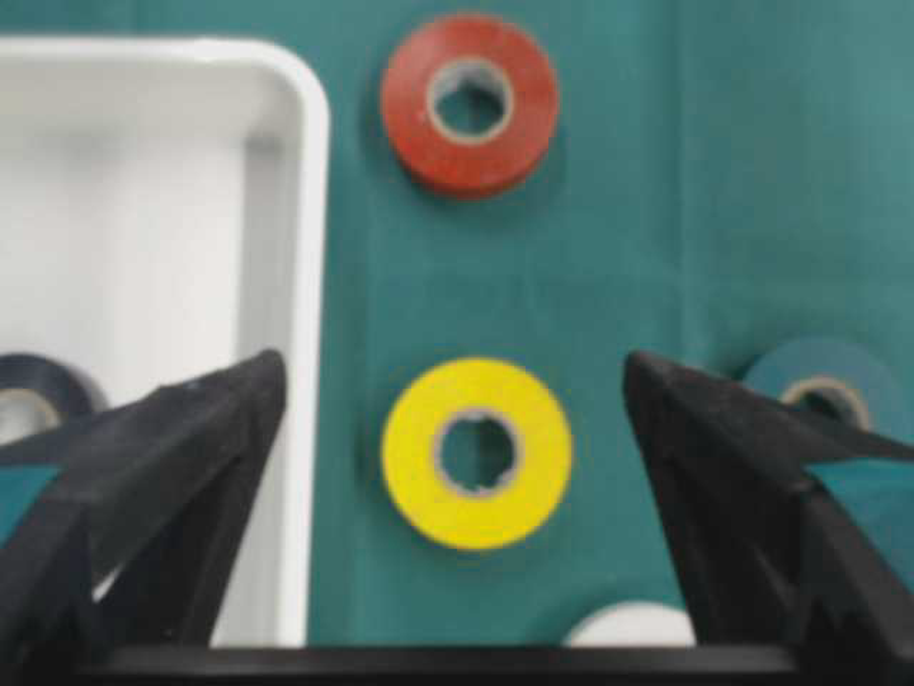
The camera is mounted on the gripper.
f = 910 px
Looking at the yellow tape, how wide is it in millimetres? 76
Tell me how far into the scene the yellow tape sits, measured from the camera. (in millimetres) 383
